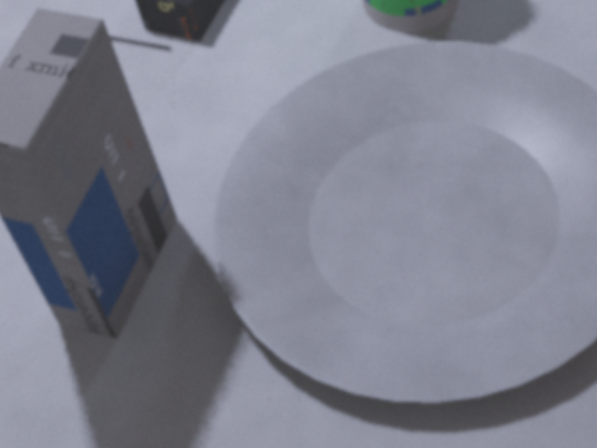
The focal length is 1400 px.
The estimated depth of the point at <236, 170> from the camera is 83.7 cm.
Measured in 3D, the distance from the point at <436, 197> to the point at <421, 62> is 9.8 cm.
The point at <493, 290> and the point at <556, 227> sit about 5.5 cm from each other.
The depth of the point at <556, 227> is 79.3 cm.
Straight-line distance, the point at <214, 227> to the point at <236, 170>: 4.3 cm.
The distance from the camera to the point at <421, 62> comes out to 86.7 cm.
